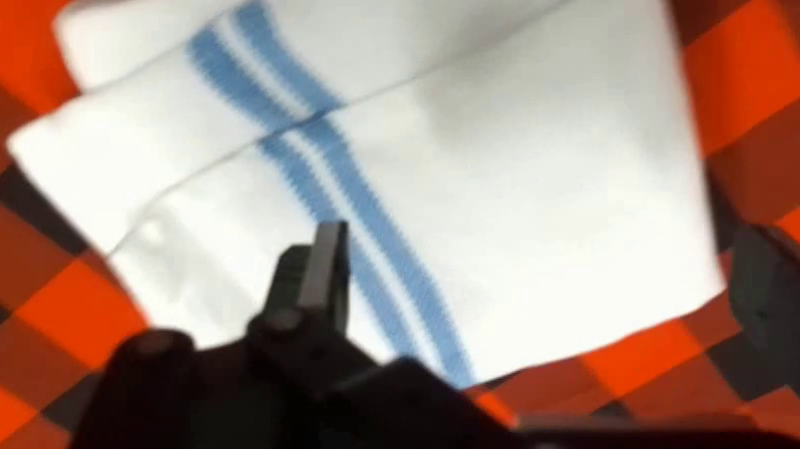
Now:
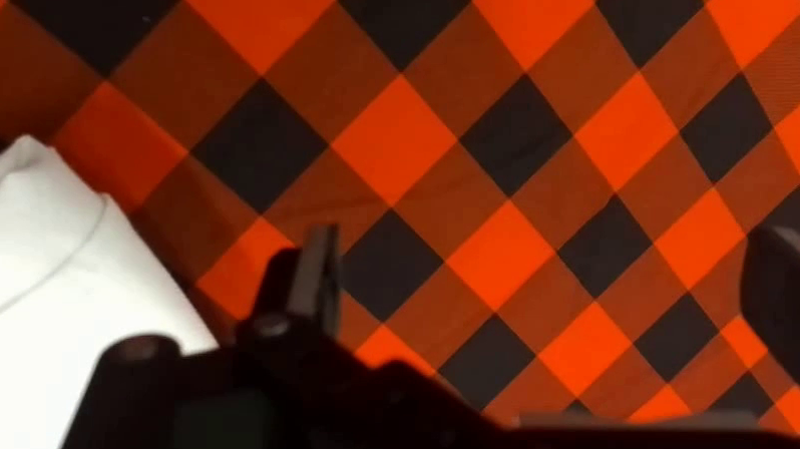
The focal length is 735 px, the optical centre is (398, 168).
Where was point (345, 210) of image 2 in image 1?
out of view
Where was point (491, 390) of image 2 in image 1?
out of view
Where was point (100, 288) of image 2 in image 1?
[590, 39]
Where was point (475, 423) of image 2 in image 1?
on the gripper
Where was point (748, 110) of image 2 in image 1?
out of view
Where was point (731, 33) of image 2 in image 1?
out of view
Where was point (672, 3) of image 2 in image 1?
out of view
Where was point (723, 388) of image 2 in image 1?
out of view
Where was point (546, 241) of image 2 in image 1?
out of view
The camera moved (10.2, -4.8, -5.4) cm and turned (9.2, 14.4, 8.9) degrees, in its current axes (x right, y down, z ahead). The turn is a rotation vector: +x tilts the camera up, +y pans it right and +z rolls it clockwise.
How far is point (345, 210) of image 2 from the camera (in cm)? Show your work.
Same point in image 1: out of view, so can't triangulate
Depth: about 31.3 cm
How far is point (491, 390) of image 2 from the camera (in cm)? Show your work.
Same point in image 1: out of view, so can't triangulate
Depth: about 37.7 cm
